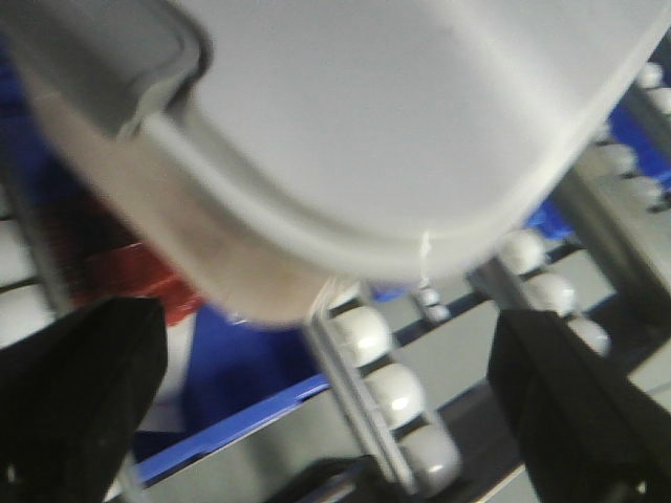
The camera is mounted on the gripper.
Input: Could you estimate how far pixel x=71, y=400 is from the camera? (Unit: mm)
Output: approx. 86 mm
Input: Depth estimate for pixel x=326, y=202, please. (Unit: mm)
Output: approx. 163 mm
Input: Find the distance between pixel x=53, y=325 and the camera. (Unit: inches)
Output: approx. 4.0 in
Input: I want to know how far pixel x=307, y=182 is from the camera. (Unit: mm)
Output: approx. 163 mm
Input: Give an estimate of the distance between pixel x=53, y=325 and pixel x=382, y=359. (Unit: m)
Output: approx. 0.208 m
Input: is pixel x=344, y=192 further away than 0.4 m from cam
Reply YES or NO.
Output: NO
